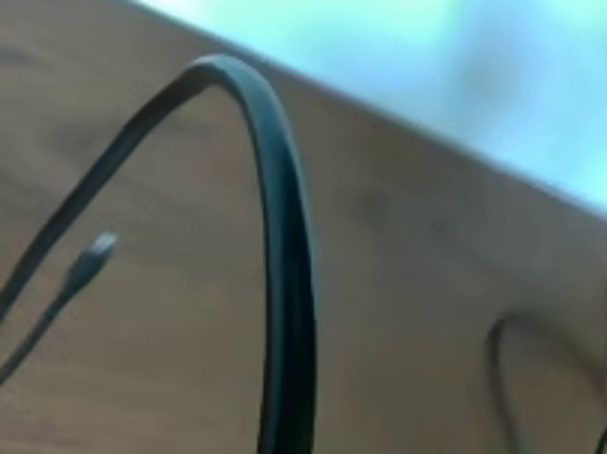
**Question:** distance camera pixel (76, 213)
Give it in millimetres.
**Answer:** 483

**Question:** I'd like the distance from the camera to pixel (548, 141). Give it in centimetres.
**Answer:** 76.5

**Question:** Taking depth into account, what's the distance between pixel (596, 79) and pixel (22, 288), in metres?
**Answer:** 0.422

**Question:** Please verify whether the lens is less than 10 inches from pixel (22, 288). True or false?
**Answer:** False.

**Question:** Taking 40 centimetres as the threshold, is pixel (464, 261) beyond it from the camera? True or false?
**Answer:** True.

